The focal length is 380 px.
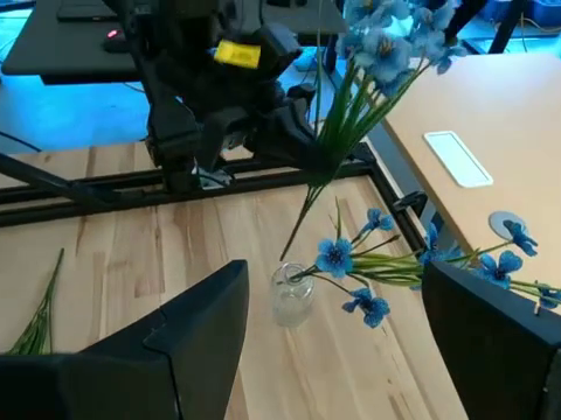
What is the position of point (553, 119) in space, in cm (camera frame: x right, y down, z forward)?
(72.5, -24.1, 95.5)

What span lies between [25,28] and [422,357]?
116.7 centimetres

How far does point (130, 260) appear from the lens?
2.022ft

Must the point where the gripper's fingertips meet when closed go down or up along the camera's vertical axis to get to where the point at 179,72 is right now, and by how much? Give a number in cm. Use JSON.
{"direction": "up", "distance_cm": 14.9}

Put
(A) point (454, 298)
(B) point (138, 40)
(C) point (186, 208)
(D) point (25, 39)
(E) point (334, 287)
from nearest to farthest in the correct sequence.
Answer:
(A) point (454, 298) → (B) point (138, 40) → (E) point (334, 287) → (C) point (186, 208) → (D) point (25, 39)

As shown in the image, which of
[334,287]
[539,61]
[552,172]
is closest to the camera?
[334,287]

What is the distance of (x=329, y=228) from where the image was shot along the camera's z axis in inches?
26.65

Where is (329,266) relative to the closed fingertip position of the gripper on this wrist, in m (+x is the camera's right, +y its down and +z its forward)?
(0.027, 0.033, 0.236)

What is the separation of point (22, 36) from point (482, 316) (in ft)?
3.925

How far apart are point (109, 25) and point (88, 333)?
33.13 inches

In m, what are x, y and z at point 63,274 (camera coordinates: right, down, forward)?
(-0.328, 0.099, 0.597)

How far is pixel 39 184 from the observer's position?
0.606m

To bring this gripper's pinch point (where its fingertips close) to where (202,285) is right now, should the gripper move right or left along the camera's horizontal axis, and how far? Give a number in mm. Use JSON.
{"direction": "left", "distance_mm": 35}

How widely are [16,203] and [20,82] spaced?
7.674ft

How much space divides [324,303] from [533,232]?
0.437 meters

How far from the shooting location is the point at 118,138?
2.160 meters

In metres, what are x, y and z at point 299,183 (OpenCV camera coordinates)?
(0.039, -0.052, 0.748)

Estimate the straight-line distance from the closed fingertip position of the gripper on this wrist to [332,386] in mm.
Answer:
444

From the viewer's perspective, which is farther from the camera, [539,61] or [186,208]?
[539,61]

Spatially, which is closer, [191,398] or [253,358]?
[191,398]

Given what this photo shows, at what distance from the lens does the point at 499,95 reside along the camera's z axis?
40.43 inches

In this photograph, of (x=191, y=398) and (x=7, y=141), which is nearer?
(x=191, y=398)

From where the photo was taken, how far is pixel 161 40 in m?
0.346

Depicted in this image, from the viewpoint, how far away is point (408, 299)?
58.3 cm

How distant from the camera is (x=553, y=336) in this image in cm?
6.0

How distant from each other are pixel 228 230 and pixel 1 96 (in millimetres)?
2467

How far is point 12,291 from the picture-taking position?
1.885ft
